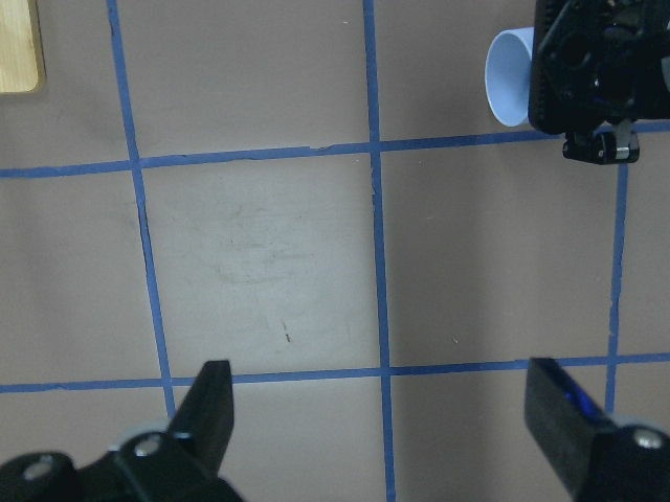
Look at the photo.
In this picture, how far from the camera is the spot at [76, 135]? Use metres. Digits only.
0.481
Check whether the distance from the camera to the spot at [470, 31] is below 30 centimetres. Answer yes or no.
no
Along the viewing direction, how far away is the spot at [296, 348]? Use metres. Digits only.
0.507
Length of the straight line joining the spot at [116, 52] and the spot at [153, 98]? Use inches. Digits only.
2.2
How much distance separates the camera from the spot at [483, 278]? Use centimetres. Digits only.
49.1
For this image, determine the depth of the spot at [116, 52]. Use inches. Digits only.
18.4
